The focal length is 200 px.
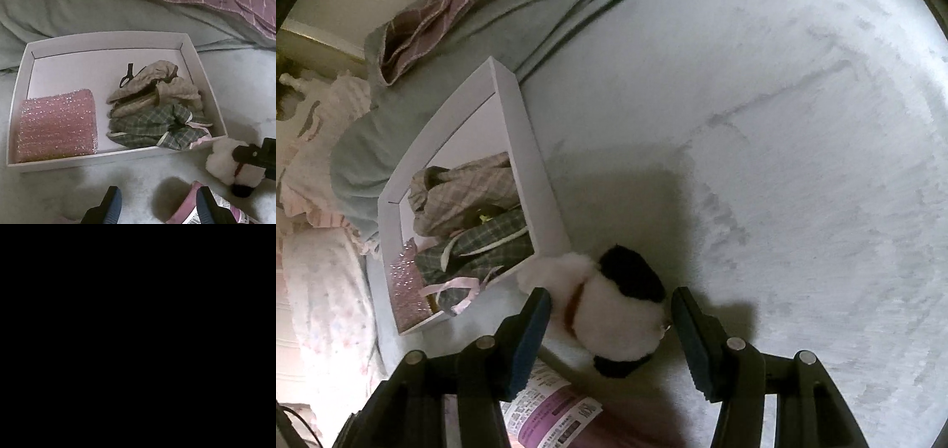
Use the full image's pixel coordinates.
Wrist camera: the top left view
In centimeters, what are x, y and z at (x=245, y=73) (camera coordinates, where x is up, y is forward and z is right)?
(8.2, 33.7, 20.7)

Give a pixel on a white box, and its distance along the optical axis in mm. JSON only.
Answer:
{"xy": [103, 38], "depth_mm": 292}

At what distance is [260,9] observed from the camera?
0.303 metres

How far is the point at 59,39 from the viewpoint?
0.271 metres

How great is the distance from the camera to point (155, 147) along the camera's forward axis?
0.656ft

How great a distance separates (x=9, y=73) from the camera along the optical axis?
311mm

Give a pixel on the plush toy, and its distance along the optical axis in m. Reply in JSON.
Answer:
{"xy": [223, 159], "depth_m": 0.202}

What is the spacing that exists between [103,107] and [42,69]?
0.129 metres

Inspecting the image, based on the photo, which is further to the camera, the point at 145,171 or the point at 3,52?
the point at 3,52

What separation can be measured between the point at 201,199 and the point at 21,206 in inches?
8.23

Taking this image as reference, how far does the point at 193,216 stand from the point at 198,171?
7.7cm

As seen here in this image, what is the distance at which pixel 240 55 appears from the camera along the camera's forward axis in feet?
1.216

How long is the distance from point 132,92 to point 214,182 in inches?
5.84

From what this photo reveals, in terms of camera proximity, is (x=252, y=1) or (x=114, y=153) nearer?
(x=114, y=153)

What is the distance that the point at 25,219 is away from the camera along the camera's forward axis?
0.577 feet

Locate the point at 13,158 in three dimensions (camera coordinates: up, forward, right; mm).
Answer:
(-47, 183, -144)

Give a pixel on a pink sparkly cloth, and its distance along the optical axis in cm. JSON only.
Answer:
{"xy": [55, 125], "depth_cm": 20.4}

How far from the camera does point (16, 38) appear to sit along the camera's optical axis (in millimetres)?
263

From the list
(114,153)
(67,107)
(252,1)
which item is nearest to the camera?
(114,153)

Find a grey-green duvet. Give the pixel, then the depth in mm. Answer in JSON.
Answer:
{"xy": [43, 7], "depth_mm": 262}

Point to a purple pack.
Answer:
(192,210)

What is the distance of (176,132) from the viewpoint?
7.59 inches
